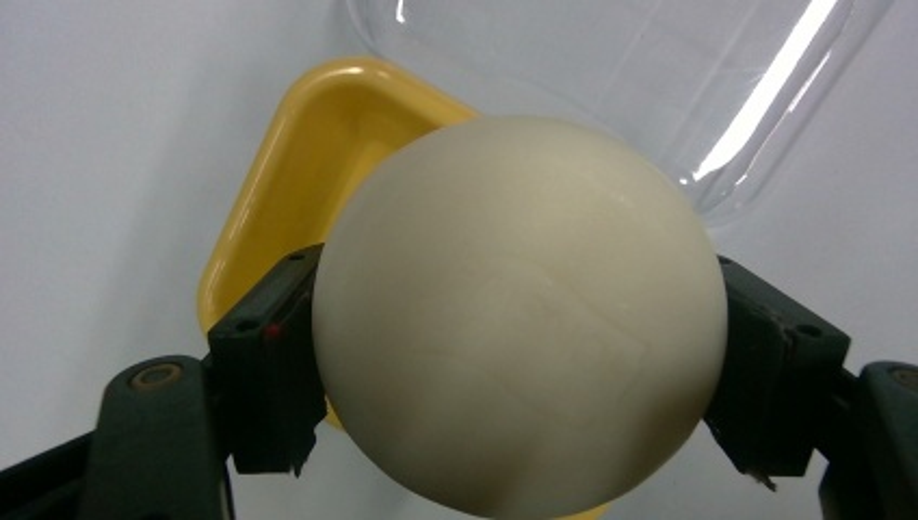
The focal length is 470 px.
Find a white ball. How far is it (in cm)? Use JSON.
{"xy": [520, 308], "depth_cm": 6.7}
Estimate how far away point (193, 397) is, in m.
0.062
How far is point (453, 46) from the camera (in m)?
0.147
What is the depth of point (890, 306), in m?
0.151
